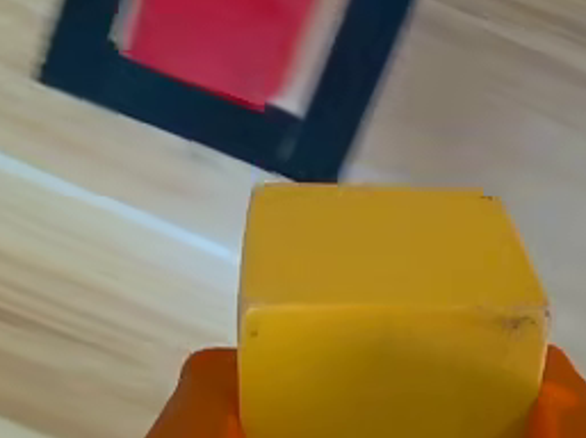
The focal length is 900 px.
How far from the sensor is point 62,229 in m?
0.297

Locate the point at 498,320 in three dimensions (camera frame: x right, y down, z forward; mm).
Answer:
(27, 13, 114)

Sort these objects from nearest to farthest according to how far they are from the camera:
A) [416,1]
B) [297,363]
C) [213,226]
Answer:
1. [297,363]
2. [416,1]
3. [213,226]

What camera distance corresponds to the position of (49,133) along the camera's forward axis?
29.0 centimetres

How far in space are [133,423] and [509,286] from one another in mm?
218

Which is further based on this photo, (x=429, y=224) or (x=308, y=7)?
(x=308, y=7)

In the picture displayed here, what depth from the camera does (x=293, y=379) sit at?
0.118m

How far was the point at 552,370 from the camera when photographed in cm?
12.5

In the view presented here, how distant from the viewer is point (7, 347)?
30.8 cm

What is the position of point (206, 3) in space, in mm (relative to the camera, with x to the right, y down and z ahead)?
(-25, -63, 276)

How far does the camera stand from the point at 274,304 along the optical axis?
4.53 inches

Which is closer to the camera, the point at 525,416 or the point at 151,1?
the point at 525,416

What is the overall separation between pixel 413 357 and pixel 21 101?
20.7 centimetres

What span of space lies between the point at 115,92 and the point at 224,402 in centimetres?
17.9

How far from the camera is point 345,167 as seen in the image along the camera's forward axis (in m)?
0.281

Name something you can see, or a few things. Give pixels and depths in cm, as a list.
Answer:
- yellow cube [384,366]: 11.7 cm

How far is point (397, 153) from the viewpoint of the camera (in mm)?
278

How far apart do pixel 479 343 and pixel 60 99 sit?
204 millimetres
